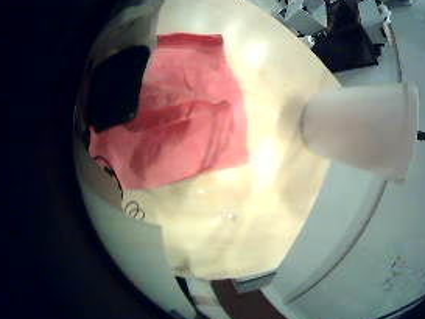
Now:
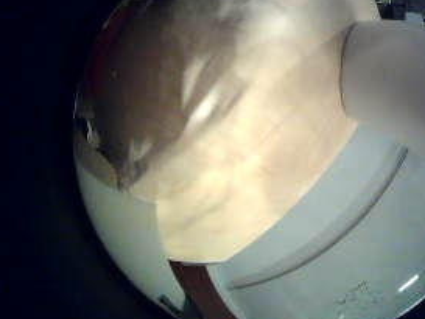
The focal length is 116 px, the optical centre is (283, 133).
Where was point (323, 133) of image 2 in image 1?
[308, 171]
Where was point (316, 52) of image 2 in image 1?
[288, 146]
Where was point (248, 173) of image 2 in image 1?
[278, 202]
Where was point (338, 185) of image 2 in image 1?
[350, 185]
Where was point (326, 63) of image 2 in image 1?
[295, 146]
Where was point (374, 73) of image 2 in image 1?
[317, 146]
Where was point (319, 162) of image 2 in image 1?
[314, 183]
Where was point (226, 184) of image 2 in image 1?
[270, 210]
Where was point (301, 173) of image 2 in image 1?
[304, 193]
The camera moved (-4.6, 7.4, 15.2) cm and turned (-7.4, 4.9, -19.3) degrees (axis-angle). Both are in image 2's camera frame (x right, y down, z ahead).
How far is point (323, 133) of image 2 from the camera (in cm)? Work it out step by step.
In image 1: (308, 171)
Lens distortion: small
Corrected for the turn = (308, 171) rotated by (7.4, -4.9, 19.3) degrees = (286, 159)
Shift in x = 286 - 323 = -37 px
Pixels from centre = 286 - 283 = 3 px
Depth = (focal length · move right - pixels from centre · move ahead) / shift = (116 · (-4.6) - 3 · 15.2) / (-37) = (-533.6 - 45.6) / (-37) = -579.2 / (-37) = 15.7 cm
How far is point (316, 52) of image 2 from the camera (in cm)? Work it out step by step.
In image 1: (288, 146)
Lens distortion: too large to triangulate
Estimated depth ≈ 9.6 cm
